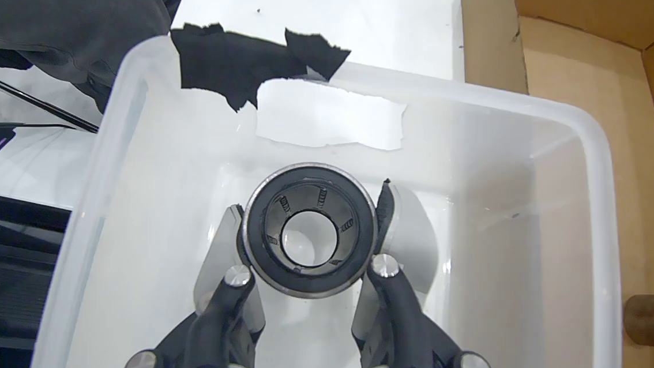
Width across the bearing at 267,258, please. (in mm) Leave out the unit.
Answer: 51
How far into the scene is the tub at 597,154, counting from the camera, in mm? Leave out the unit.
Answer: 105
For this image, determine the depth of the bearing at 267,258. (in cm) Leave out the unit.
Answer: 10.5
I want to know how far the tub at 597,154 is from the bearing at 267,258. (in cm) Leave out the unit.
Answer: 14.0
